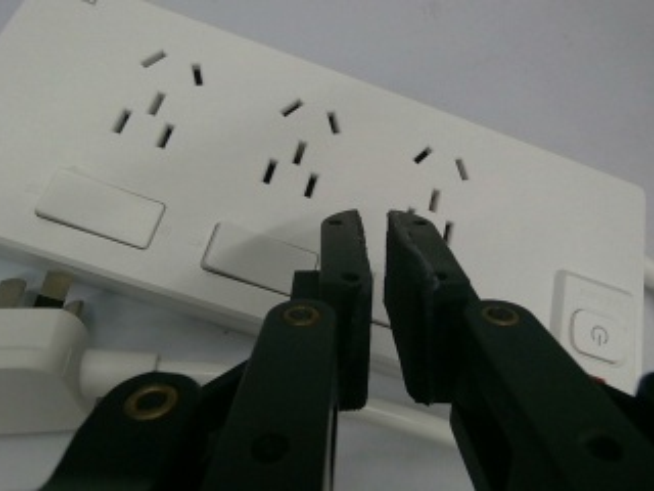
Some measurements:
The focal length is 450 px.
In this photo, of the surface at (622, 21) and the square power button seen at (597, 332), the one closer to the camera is the square power button seen at (597, 332).
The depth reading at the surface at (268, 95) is 14cm.
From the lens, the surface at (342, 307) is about 8cm away.
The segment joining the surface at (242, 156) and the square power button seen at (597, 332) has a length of 12cm.
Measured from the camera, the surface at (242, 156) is 13cm away.
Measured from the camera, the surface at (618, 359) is 13cm away.
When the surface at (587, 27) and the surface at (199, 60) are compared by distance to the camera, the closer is the surface at (199, 60).
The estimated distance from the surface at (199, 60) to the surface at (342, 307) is 10cm.
